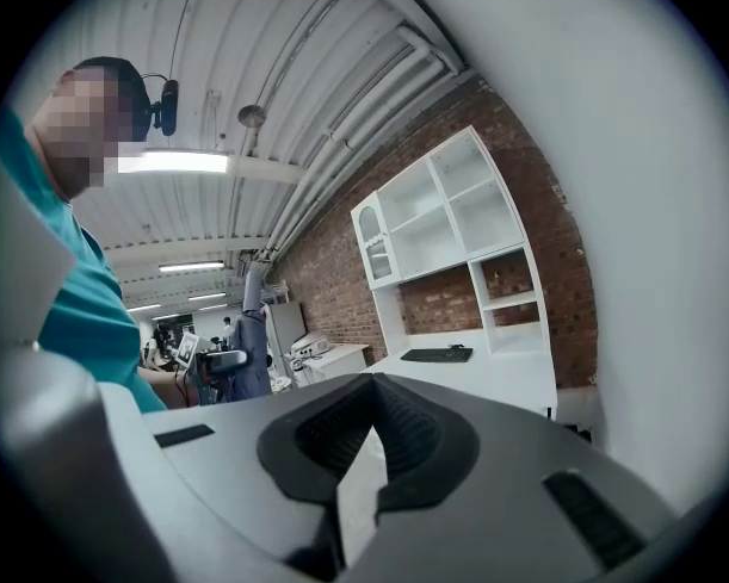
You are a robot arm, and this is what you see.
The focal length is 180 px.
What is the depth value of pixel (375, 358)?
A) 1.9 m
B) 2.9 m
A) 1.9 m
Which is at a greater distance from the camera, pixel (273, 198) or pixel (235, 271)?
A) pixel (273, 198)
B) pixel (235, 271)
B) pixel (235, 271)
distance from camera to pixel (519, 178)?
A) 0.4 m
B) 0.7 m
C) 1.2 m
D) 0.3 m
B) 0.7 m
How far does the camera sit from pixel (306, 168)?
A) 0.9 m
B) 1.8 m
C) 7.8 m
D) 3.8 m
B) 1.8 m
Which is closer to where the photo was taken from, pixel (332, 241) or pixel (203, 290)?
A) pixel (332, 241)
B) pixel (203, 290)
A) pixel (332, 241)
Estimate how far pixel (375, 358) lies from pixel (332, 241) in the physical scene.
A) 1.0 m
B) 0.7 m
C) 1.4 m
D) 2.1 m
C) 1.4 m
